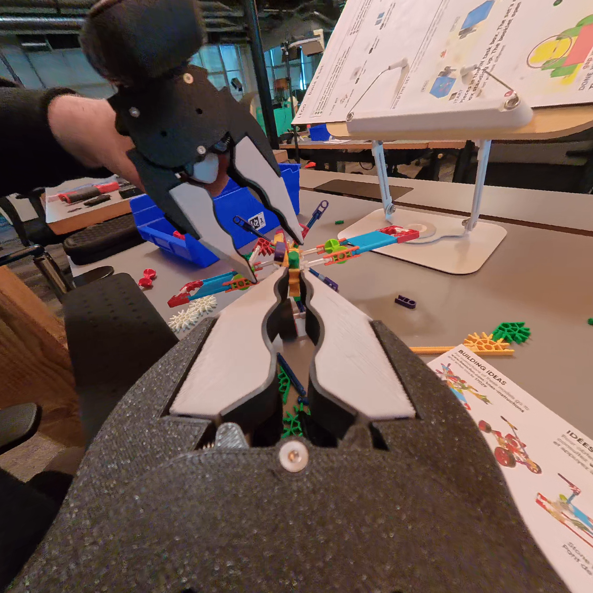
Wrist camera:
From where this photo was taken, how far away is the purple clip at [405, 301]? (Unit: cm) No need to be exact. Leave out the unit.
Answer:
30
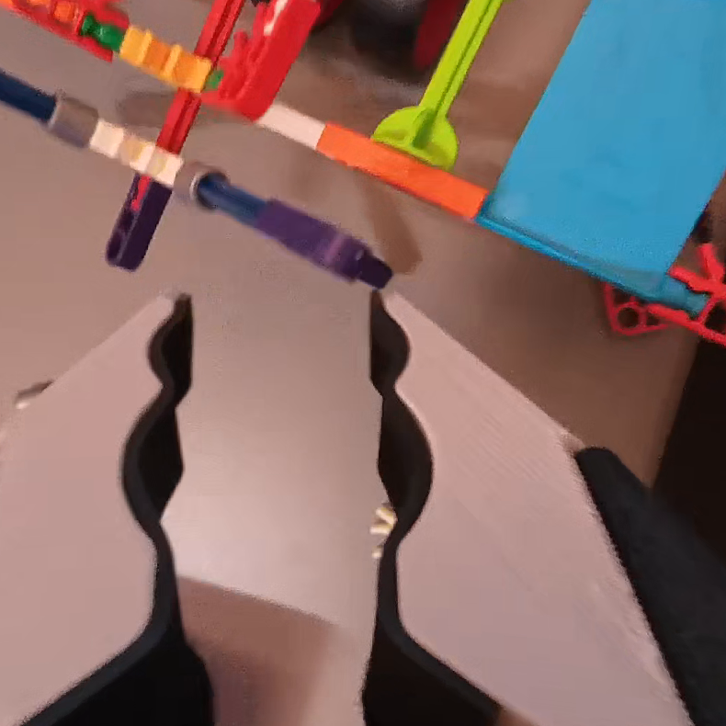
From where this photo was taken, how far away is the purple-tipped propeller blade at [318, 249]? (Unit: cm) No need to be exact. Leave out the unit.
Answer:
16
